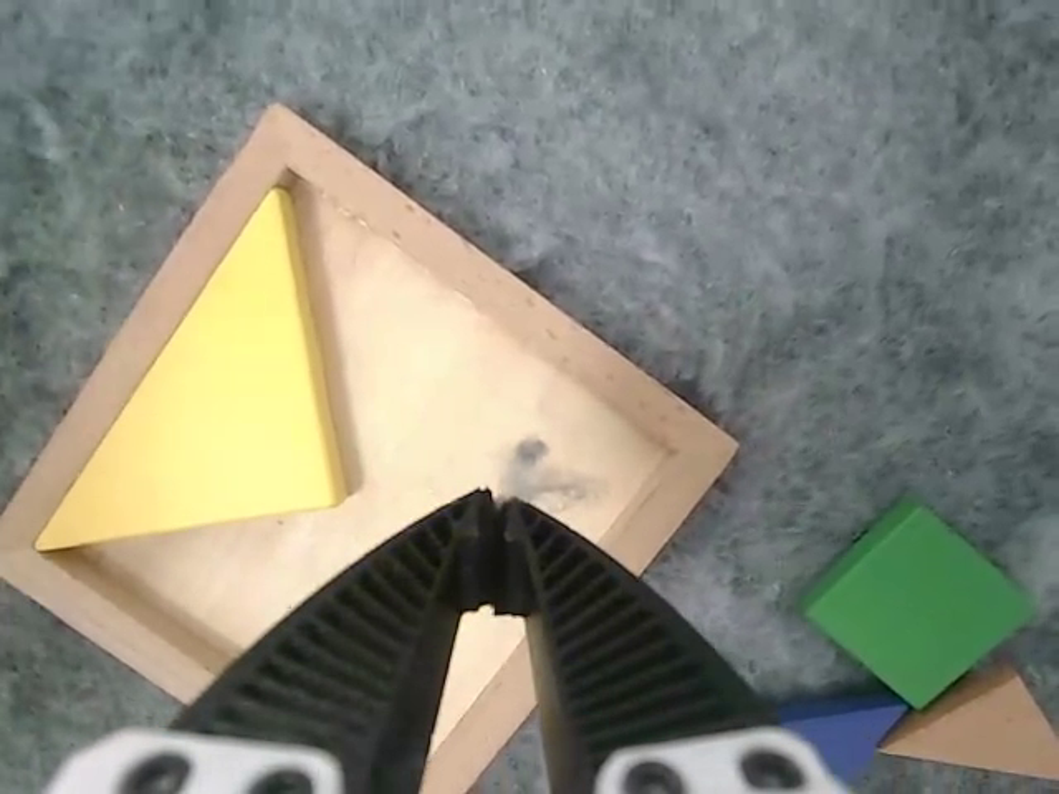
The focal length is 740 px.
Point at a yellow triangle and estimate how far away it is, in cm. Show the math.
Pixel: (224, 422)
Endpoints: (153, 365), (345, 492)
Apparent span = sqrt((345 - 153)^2 + (492 - 365)^2) = 230 px
Physical span ≈ 5.1 cm
Distance from the camera = focal length * physical span / apparent span = 740 * 5.1 / 230 = 16.4 cm
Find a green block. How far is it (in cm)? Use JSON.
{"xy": [914, 604], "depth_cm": 16.8}
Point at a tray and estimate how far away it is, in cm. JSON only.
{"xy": [546, 348], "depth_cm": 17.0}
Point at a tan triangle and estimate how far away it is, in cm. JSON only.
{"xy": [985, 728], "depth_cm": 17.0}
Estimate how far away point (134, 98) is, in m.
0.174
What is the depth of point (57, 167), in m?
0.176
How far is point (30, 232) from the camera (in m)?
0.178
